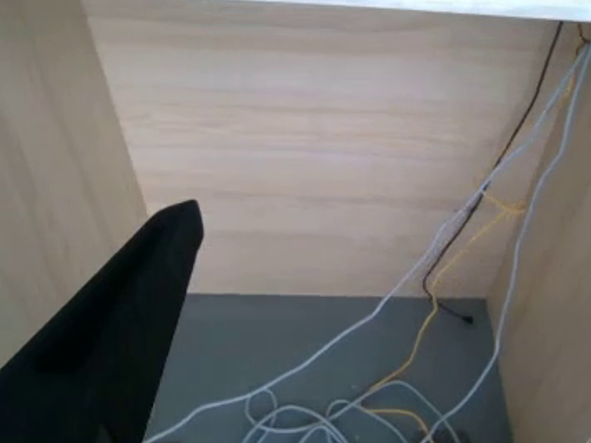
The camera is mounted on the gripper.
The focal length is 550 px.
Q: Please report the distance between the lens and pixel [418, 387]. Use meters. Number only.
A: 1.239
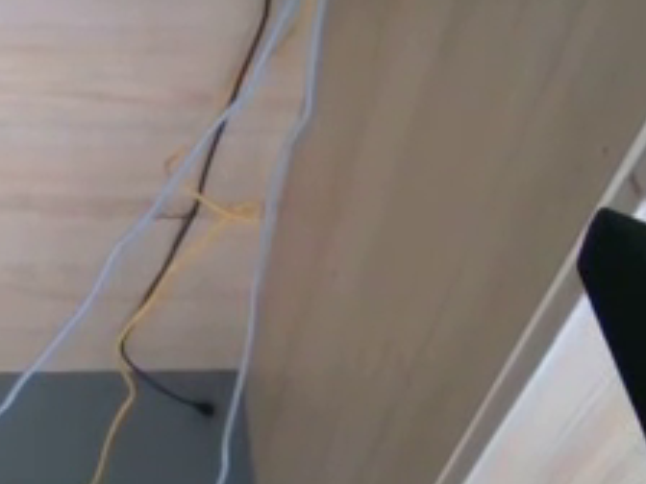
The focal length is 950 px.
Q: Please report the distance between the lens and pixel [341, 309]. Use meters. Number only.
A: 0.921
